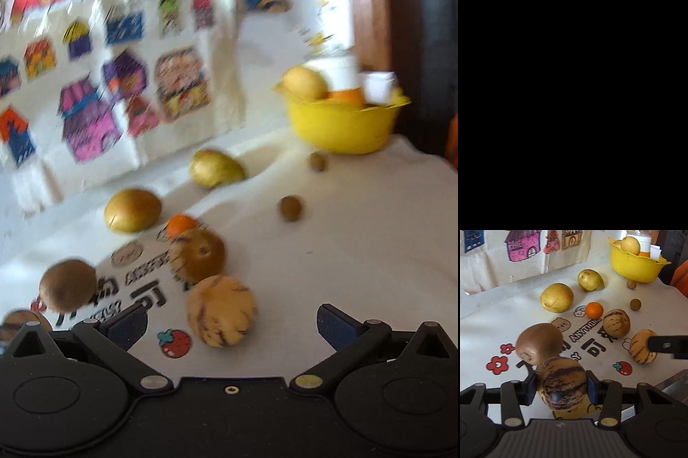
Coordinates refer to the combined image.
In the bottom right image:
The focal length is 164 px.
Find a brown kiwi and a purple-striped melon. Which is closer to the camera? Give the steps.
Brown kiwi: at (540, 344), depth ≈ 19.3 cm
Purple-striped melon: at (562, 384), depth ≈ 11.8 cm
Compare the depths: 11.8 < 19.3
Answer: purple-striped melon
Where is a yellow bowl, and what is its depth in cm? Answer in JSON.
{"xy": [634, 267], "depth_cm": 40.9}
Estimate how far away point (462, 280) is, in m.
0.218
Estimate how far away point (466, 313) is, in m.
0.270
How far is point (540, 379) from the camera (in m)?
0.126
